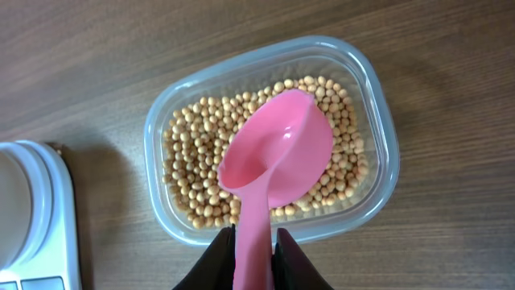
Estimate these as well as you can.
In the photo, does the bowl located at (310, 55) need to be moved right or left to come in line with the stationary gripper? left
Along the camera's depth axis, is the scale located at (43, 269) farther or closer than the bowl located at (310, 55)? farther
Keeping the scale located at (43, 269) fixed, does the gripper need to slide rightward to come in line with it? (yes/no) no
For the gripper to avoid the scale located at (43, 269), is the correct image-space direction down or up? up
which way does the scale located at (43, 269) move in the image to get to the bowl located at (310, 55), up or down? up
